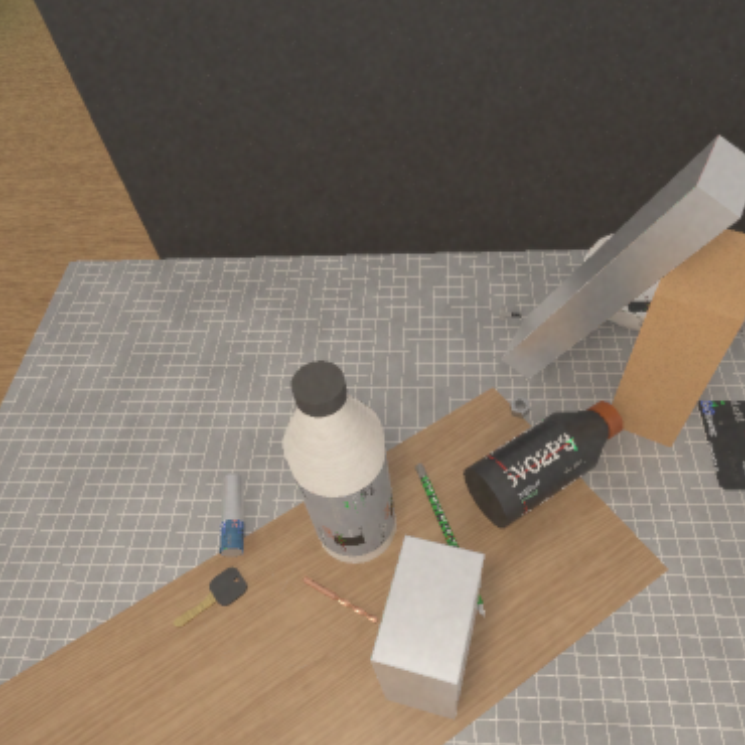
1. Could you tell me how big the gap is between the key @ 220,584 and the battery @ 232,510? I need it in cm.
0.9
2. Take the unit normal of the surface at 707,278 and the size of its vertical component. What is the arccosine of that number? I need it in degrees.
0
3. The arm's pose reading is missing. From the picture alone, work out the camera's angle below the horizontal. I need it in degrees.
53
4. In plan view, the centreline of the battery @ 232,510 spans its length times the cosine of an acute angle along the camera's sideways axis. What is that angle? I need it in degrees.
84
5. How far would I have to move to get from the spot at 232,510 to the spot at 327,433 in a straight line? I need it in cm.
18.1
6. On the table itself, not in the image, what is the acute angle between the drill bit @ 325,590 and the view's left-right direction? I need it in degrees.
31
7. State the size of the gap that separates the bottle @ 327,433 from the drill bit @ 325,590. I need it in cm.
2.3
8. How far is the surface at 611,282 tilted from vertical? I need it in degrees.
0
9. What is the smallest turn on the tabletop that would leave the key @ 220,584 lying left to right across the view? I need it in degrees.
37
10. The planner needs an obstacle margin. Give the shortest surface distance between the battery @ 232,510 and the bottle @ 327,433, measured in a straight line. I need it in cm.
5.7
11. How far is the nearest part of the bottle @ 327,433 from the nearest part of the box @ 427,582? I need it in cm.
4.1
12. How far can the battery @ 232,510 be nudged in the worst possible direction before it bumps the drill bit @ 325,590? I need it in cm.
5.3
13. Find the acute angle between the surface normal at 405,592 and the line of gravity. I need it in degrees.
0
